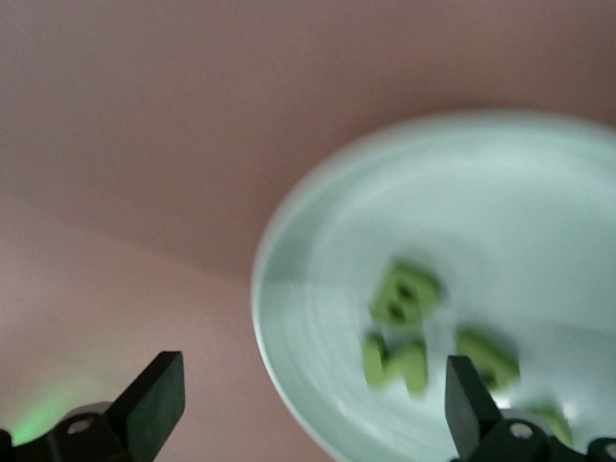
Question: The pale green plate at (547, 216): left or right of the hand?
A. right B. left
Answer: A. right

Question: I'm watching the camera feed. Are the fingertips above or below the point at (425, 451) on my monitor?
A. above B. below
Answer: A. above

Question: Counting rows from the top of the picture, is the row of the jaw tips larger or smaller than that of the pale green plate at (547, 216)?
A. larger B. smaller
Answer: A. larger

